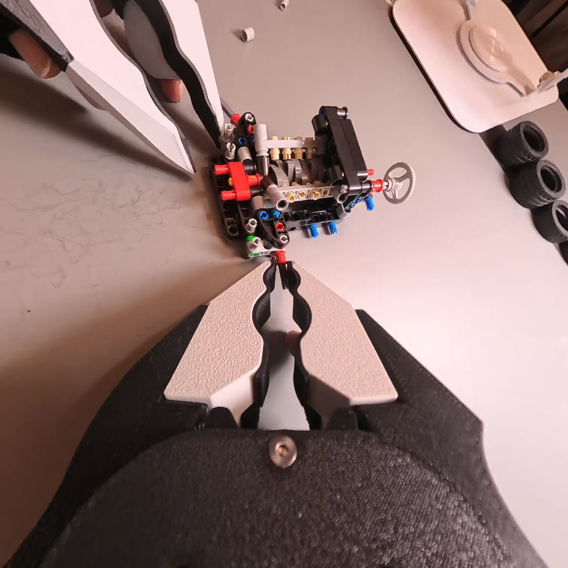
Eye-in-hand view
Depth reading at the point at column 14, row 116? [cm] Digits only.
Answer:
13.5
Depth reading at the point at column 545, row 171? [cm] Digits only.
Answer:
24.3
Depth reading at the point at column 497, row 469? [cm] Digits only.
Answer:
17.6
